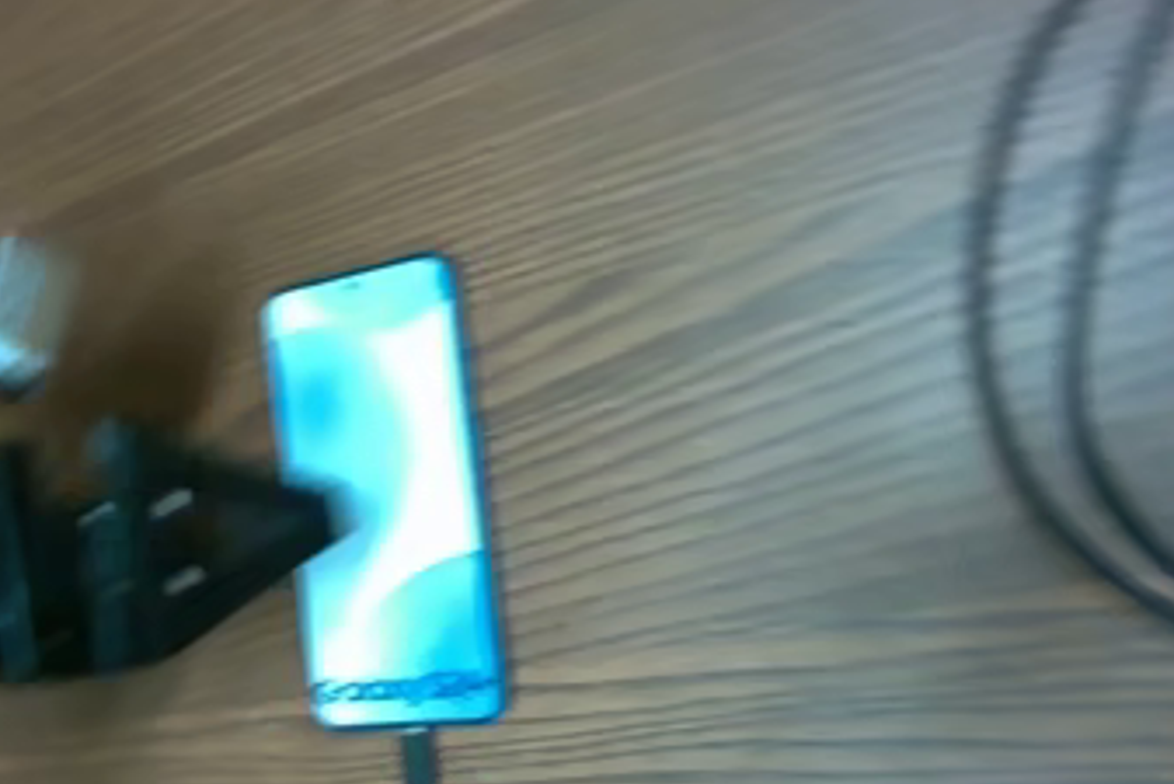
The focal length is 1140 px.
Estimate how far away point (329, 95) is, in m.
0.399
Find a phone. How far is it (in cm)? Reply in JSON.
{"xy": [364, 325], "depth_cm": 38.7}
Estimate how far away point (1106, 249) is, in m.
0.300
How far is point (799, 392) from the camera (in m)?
0.336
